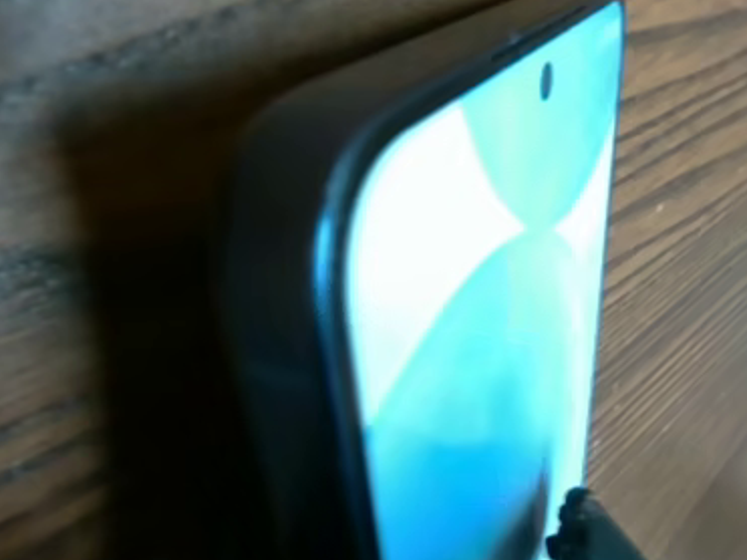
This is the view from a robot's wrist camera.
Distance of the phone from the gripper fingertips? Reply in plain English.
Measured from the fingertips, the phone is 5.4 cm away.

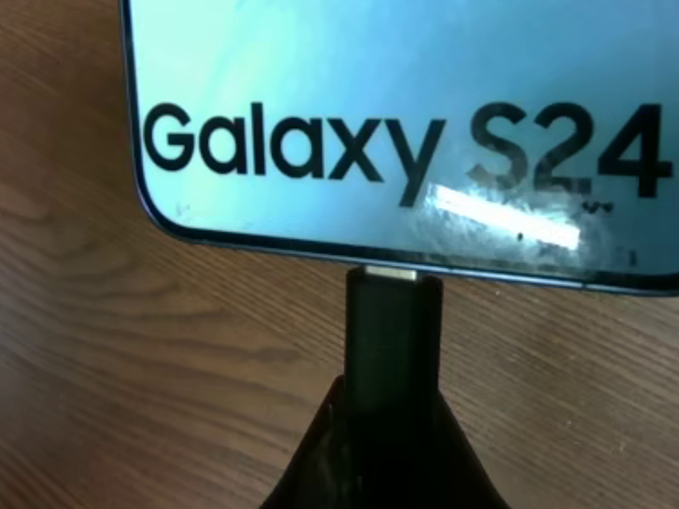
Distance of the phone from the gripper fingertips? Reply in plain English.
Measured from the fingertips, the phone is 5.9 cm away.

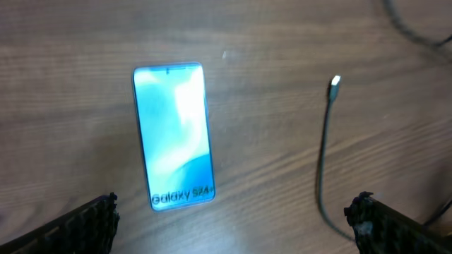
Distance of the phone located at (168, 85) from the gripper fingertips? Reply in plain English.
Measured from the fingertips, the phone is 18.4 cm away.

